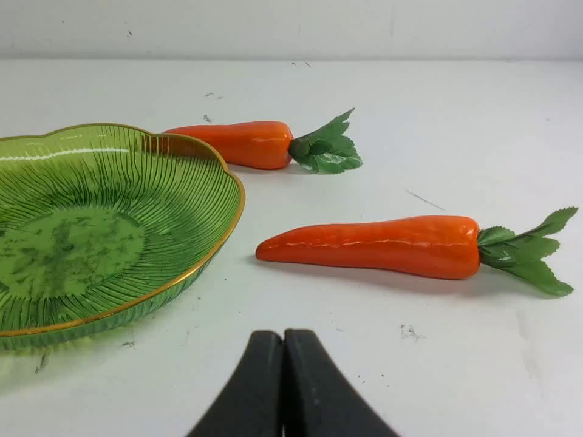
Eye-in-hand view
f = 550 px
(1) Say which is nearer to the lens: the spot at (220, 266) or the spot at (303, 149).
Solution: spot at (220, 266)
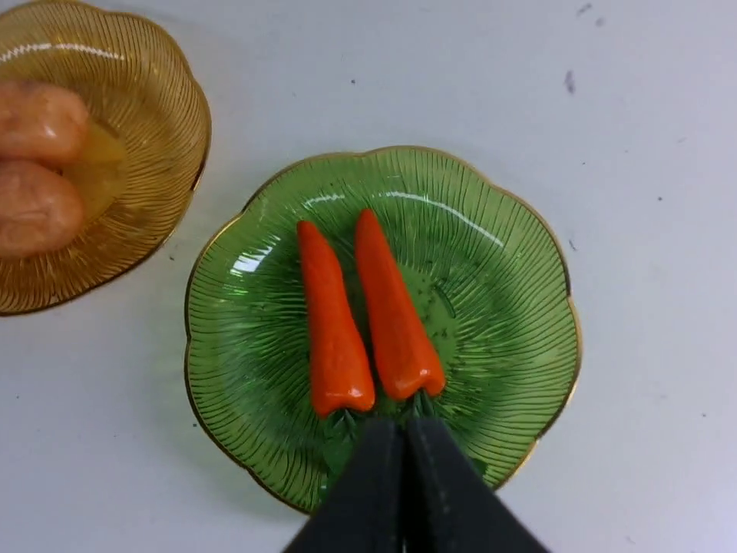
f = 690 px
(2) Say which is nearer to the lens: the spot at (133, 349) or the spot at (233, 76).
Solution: spot at (133, 349)
